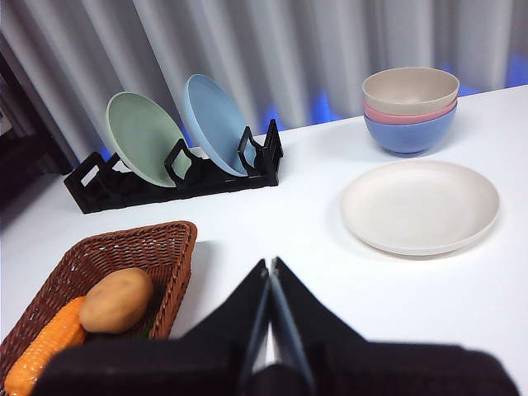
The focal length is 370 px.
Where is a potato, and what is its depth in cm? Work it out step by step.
Location: (116, 303)
Endpoints: (100, 281), (133, 323)
Size in the image = √((133 − 100)² + (323 − 281)²) = 53 px
Physical size ≈ 6.1 cm
Depth = focal length × physical size / size in the image = 370 × 6.1 / 53 = 42.6 cm
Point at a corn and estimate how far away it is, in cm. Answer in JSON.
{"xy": [63, 332], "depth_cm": 40.2}
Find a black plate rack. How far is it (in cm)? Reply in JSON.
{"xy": [112, 189], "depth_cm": 71.7}
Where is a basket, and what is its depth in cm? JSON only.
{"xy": [158, 249], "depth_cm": 51.6}
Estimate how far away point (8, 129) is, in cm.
83.1
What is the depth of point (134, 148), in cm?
65.5
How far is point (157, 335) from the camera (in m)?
0.362
